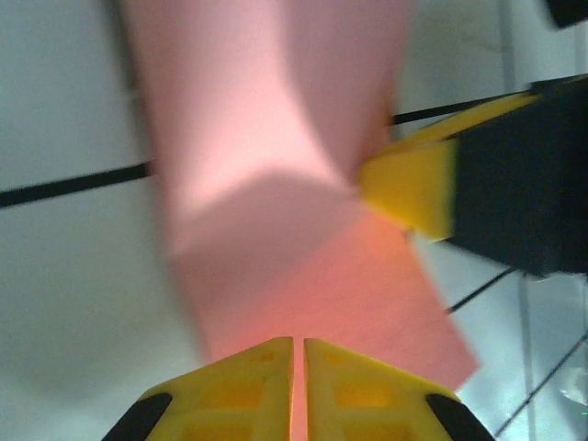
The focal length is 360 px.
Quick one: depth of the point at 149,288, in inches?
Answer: 4.1 inches or so.
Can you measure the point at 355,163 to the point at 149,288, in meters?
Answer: Roughly 0.088 meters in a straight line.
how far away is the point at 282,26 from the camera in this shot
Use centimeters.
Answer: Looks like 12.1 centimeters.
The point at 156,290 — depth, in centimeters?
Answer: Estimated at 10.5 centimeters.
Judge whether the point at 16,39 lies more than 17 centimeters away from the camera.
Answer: no
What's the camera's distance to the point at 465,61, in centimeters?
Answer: It's 17.9 centimeters away.
